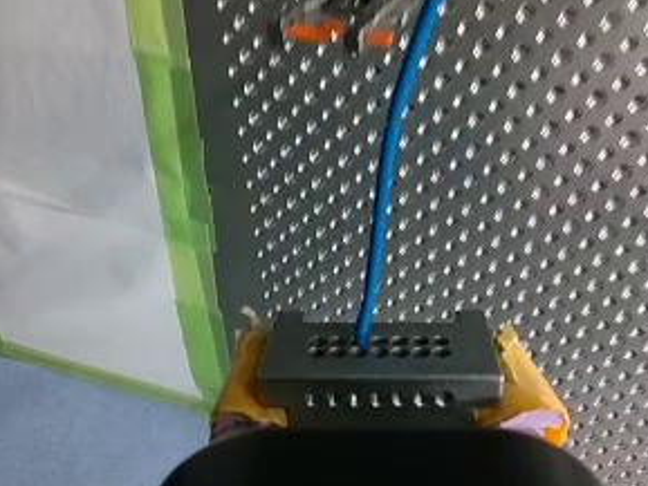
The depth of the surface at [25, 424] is 31.1 in.
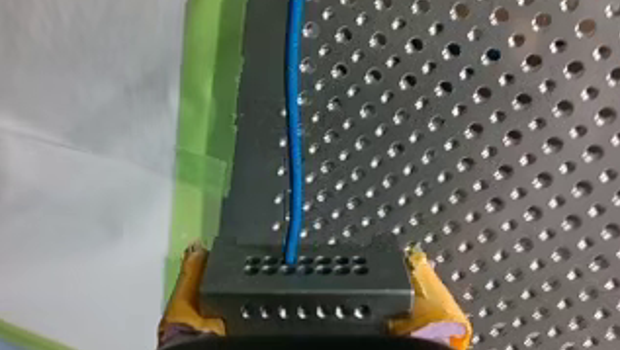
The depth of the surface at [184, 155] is 15.8 in.
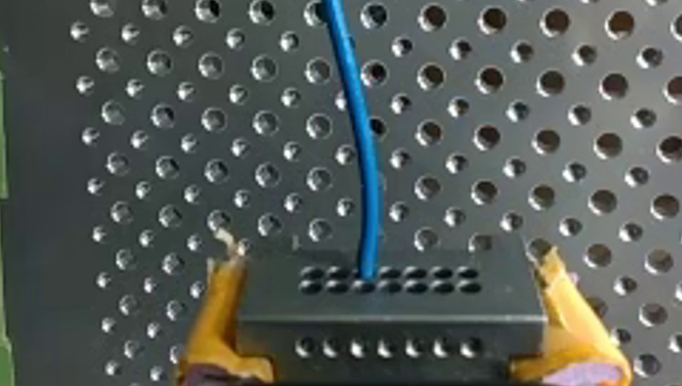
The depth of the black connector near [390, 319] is 4.5 in.
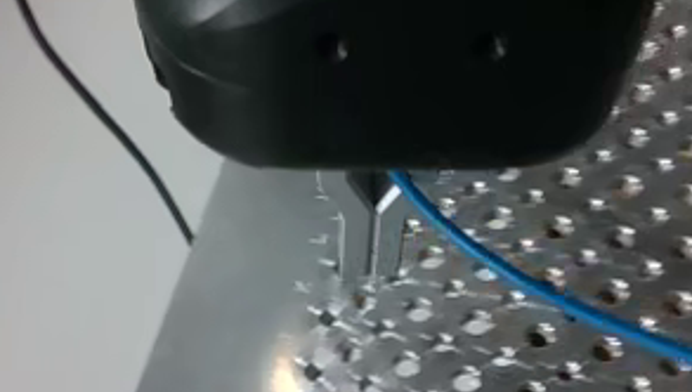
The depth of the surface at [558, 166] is 10.5 in.
